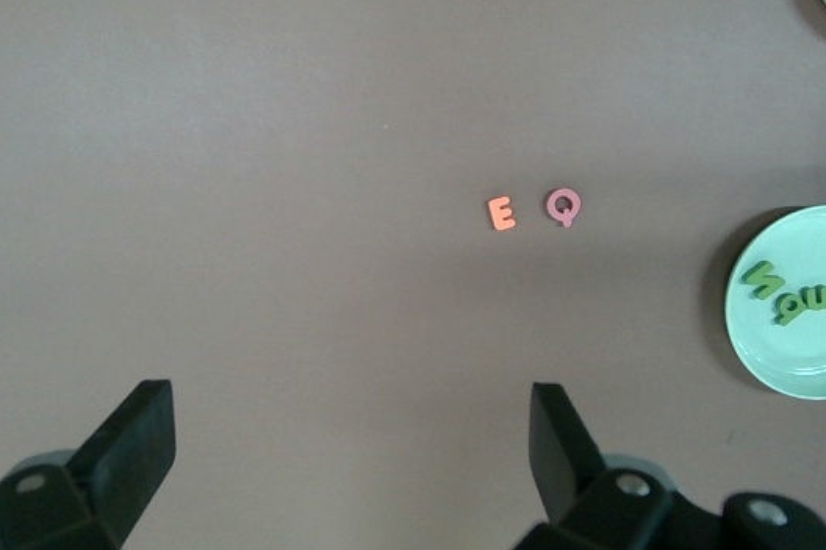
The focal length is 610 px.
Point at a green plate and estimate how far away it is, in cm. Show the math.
Pixel: (814, 353)
Endpoints: (805, 210), (805, 397)
Span in pixels = 397 - 210 = 187 px
Real span: about 19.4 cm
Distance = focal length * real span / span in pixels = 610 * 19.4 / 187 = 63.3 cm
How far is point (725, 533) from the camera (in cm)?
9.7
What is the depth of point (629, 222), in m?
0.62
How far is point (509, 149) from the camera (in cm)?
60.9
